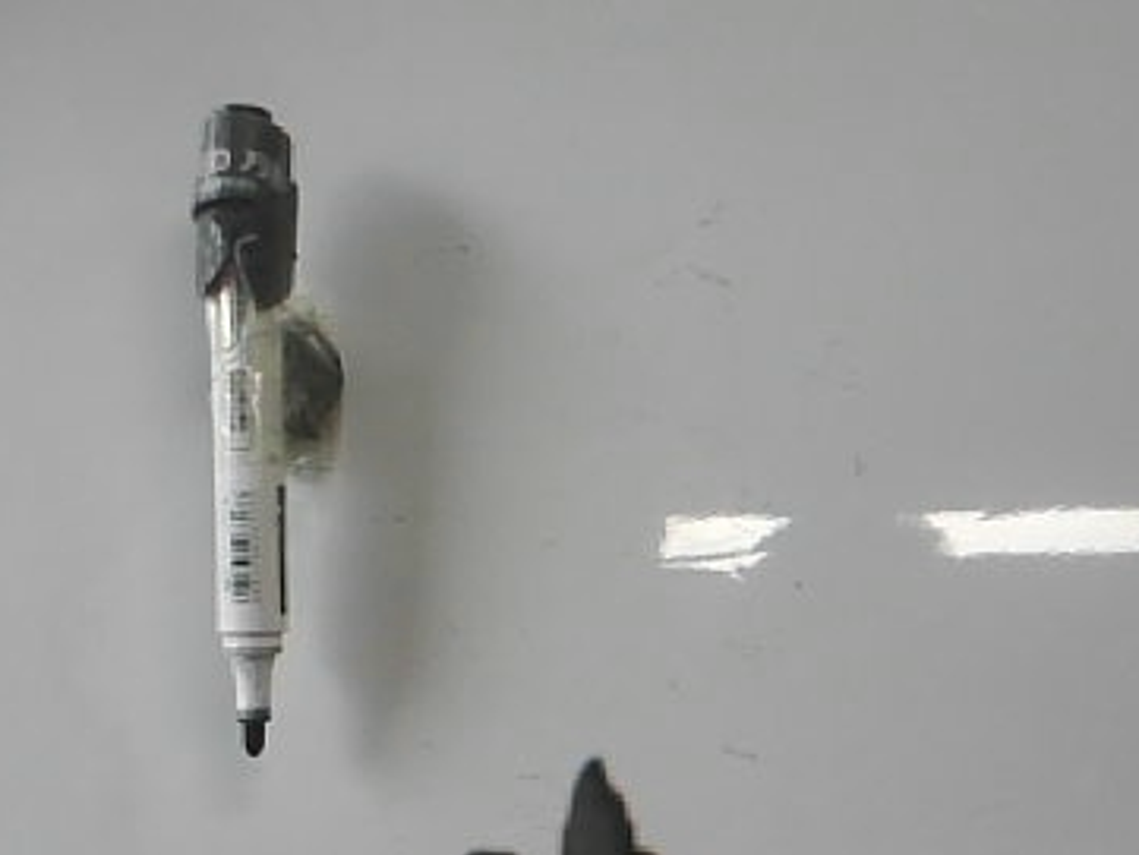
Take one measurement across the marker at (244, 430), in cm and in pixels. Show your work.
Physical size: about 13.1 cm
Endpoints: (244, 105), (244, 746)
Size in the image = 746 - 105 = 641 px
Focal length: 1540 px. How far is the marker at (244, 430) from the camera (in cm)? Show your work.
Depth = focal length * physical size / size in the image = 1540 * 13.1 / 641 = 31.5 cm
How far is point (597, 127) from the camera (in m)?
0.345
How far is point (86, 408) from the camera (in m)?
0.341
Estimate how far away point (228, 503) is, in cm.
31.1
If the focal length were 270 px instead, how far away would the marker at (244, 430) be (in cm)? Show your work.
Depth = focal length * physical size / size in the image = 270 * 13.1 / 641 = 5.5 cm
